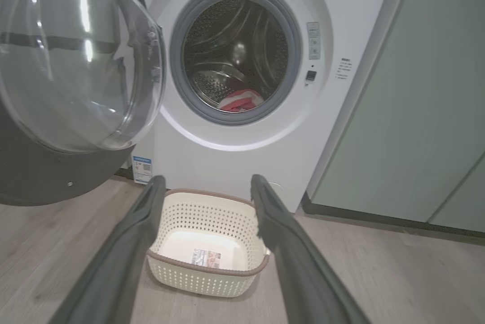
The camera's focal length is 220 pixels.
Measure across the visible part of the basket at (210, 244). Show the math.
Physical size ≈ 25.3 cm
Edges: (198, 293), (223, 195)
Apparent size = √((223 − 198)² + (293 − 195)²) = 101 px
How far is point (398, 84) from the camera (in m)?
0.523
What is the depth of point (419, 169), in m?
0.633
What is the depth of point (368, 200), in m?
0.717
